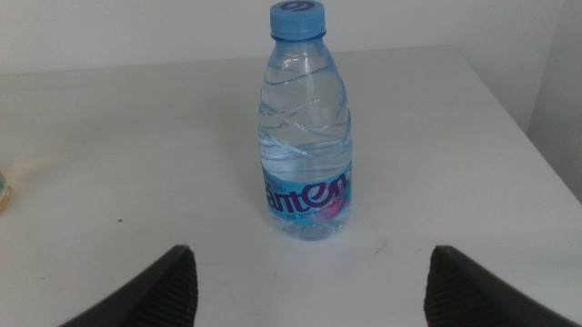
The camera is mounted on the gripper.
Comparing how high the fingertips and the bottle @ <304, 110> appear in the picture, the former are lower.
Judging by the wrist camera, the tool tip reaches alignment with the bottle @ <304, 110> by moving up.
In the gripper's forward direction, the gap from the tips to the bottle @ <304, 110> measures 15 cm.
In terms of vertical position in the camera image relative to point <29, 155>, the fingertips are further down.
